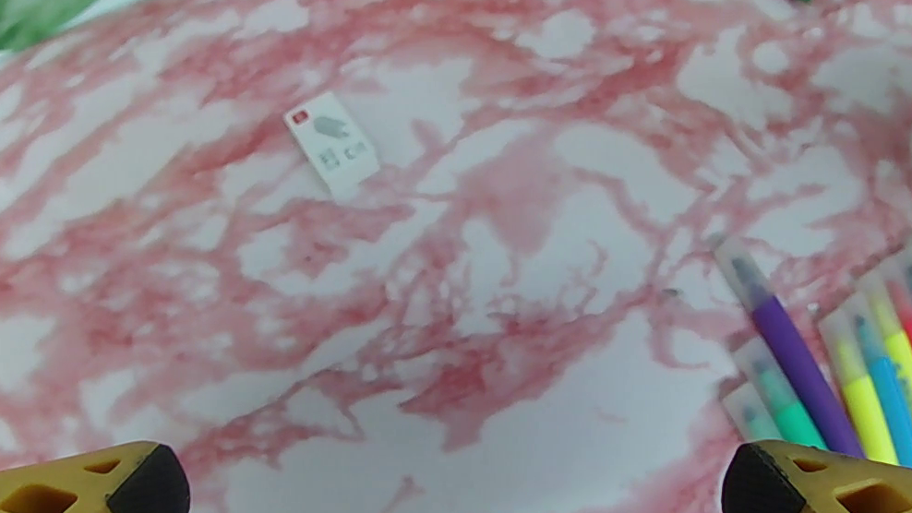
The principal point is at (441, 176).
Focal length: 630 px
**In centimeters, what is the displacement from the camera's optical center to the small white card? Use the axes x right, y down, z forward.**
-5.9, -1.9, 31.6

